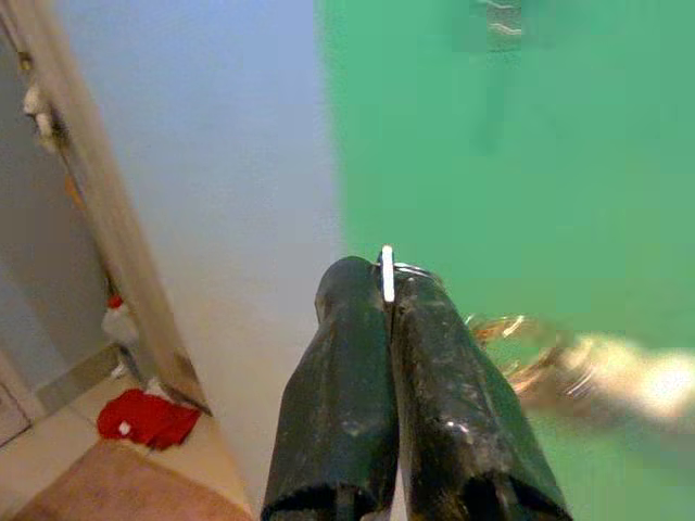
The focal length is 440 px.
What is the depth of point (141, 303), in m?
0.94
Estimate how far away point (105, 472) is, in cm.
97.5
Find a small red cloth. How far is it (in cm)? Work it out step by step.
Position in the image: (160, 423)
Opposite edges: (143, 443), (153, 396)
Apparent span = sqrt((153 - 143)^2 + (443 - 396)^2) = 48 px
Actual span ≈ 11.4 cm
Depth = focal length * actual span / apparent span = 440 * 11.4 / 48 = 104.5 cm
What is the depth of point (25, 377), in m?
1.10
